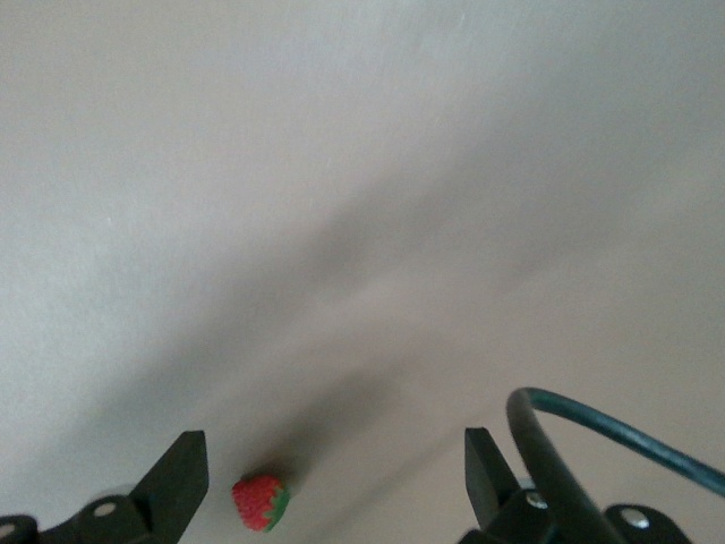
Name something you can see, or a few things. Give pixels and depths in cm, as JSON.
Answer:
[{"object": "strawberry", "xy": [261, 502], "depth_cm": 28.1}]

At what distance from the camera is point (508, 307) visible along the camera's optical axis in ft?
0.90

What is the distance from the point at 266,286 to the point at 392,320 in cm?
7.8

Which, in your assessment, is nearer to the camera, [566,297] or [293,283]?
[293,283]

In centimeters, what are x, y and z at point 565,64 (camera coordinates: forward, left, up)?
(23.6, -10.9, 11.4)

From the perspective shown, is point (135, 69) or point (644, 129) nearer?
point (135, 69)

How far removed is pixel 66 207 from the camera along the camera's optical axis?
227mm

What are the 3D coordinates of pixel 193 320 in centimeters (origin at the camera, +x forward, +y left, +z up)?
(25.4, 10.0, -2.7)

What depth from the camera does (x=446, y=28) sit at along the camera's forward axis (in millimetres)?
225

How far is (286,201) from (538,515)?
18.9 cm

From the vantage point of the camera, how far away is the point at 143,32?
0.686 ft

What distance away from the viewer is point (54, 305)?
9.54 inches

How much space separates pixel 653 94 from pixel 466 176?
11.6 centimetres

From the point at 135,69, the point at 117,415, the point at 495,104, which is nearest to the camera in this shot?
the point at 135,69

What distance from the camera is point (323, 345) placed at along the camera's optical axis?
269 millimetres

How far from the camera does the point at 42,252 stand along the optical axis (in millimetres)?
232

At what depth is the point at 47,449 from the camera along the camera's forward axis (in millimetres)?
269

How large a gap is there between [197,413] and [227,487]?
0.201 feet
